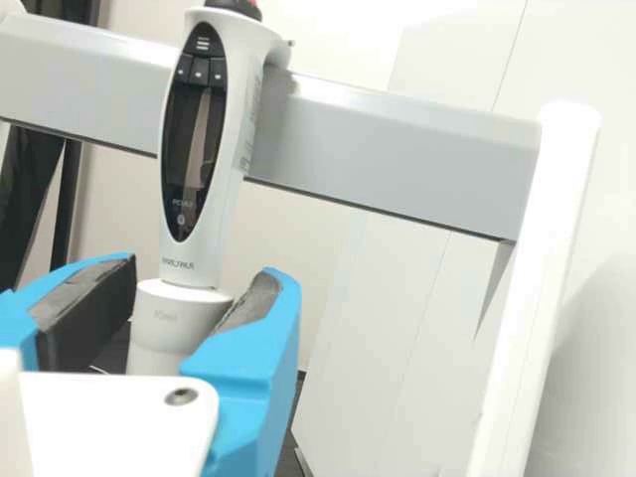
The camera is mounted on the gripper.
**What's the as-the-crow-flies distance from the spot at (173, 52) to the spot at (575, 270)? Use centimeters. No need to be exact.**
22

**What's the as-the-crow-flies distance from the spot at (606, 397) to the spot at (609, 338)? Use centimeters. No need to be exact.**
3

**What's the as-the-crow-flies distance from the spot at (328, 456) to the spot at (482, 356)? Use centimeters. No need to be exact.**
28

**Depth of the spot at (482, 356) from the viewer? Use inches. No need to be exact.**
7

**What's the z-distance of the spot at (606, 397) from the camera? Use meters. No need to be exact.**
0.21

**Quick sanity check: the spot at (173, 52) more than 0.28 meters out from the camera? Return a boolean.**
false

